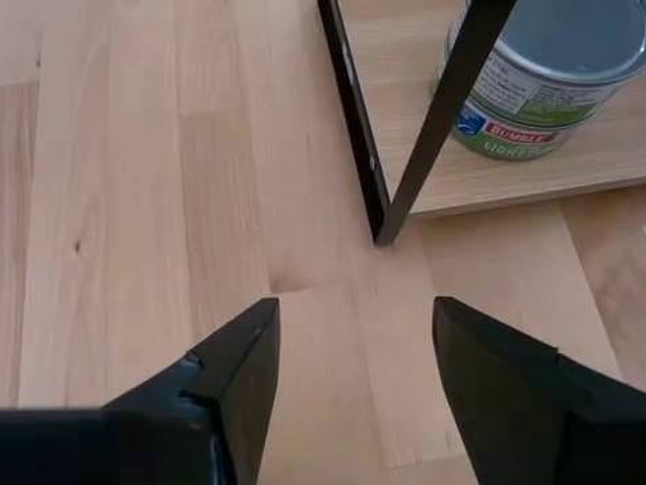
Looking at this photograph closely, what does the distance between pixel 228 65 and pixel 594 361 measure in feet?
0.97

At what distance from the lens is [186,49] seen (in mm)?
307

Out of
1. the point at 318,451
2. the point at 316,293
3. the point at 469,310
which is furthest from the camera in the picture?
the point at 316,293

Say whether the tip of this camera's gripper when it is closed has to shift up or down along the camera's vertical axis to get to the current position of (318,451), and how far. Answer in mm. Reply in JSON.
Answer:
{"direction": "down", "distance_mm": 91}

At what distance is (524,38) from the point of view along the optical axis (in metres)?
0.19

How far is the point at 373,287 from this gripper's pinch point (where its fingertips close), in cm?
14.9

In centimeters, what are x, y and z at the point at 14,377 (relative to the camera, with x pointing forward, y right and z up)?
(23.1, -16.7, -7.3)

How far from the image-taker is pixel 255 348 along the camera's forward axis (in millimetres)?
75

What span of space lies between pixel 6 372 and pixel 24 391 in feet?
0.05

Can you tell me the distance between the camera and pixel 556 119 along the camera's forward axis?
0.669 ft

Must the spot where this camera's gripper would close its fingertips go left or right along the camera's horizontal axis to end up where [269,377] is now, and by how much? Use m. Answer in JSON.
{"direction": "left", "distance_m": 0.019}

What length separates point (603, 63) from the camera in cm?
18.4

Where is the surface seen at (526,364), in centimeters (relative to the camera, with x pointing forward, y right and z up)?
(7.0, 3.2, -1.9)

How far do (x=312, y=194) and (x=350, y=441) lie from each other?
0.469 ft

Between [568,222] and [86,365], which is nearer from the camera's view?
[86,365]

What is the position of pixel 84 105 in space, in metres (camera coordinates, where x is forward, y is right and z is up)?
(0.288, -0.160, 0.092)

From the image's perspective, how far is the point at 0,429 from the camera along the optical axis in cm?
3.5

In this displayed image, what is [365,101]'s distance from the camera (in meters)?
0.25

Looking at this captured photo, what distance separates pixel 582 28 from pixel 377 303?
0.16m

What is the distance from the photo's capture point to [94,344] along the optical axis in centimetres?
23.9

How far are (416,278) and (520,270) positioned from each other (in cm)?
6.4

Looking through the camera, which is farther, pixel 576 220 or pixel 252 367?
pixel 576 220

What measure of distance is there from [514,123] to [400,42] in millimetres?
95

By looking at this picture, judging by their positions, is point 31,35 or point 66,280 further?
point 31,35

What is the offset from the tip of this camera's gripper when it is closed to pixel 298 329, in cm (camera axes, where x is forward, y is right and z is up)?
(13.7, -2.2, -3.1)

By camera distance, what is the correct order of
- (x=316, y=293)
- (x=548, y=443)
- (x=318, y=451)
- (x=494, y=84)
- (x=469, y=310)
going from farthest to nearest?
(x=316, y=293) > (x=318, y=451) > (x=494, y=84) > (x=469, y=310) > (x=548, y=443)

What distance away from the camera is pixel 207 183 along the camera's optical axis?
0.896ft
